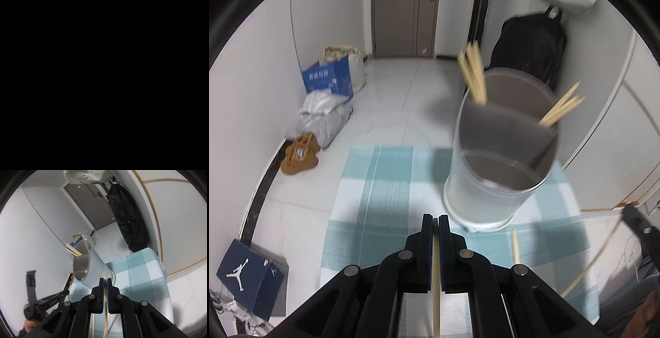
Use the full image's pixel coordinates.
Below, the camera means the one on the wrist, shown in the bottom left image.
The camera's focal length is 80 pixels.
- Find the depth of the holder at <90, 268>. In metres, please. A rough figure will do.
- The holder at <90, 268> sits about 0.22 m away.
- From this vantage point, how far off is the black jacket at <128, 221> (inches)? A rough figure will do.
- That's 15 in.
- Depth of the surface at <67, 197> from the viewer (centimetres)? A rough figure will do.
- The depth is 167 cm.
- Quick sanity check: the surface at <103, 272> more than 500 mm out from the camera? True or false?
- False
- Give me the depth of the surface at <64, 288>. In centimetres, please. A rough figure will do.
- 114 cm.
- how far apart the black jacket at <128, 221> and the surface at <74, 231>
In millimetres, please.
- The distance is about 1716 mm.
